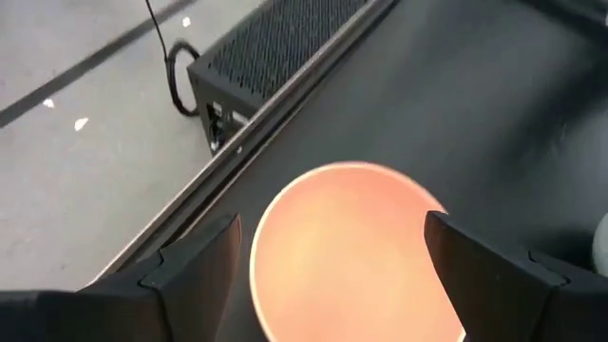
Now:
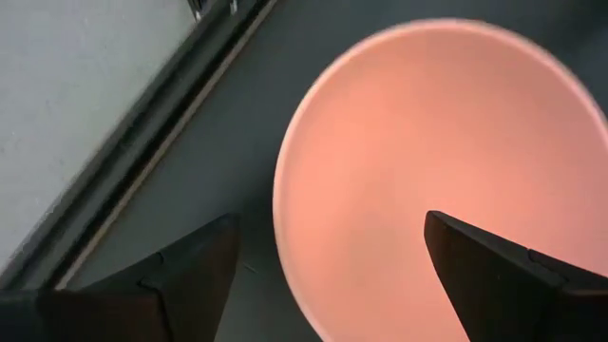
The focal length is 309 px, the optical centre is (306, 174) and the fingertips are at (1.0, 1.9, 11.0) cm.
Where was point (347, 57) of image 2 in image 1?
[301, 179]
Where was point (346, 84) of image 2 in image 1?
[301, 196]
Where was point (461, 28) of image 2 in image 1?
[368, 168]
